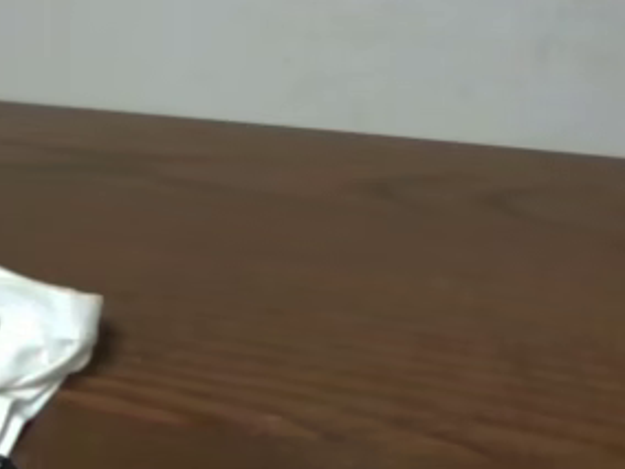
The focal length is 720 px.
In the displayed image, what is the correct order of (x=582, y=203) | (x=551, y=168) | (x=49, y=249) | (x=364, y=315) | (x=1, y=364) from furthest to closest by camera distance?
(x=551, y=168), (x=582, y=203), (x=49, y=249), (x=364, y=315), (x=1, y=364)

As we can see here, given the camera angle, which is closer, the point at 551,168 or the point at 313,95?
the point at 551,168

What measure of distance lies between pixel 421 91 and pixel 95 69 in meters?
0.281

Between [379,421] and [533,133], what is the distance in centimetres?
35.3

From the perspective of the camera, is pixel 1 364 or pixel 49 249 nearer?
pixel 1 364

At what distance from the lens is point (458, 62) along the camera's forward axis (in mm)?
578

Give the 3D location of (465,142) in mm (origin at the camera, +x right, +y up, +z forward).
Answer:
(132, 80, 611)

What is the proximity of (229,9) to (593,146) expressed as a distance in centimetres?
32.3

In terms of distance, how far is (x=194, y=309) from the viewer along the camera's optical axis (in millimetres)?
405

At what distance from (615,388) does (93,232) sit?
0.328 m

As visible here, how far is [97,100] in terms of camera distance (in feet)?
2.116

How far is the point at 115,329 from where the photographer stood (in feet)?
1.274

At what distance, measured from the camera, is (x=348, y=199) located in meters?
0.521

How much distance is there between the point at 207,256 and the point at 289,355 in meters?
0.107

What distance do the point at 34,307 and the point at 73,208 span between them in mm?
175

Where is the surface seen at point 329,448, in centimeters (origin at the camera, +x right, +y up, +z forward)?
(0.8, -9.5, 31.8)

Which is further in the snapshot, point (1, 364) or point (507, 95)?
point (507, 95)

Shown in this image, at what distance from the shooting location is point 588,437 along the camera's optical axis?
0.324 m

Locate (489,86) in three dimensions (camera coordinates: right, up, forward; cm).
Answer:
(14.7, 12.2, 58.3)

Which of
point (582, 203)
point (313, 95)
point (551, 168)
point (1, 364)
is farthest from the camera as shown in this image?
point (313, 95)

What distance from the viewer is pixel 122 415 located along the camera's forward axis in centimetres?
33.4

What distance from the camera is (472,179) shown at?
55.1 cm

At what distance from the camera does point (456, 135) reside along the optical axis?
0.608 meters
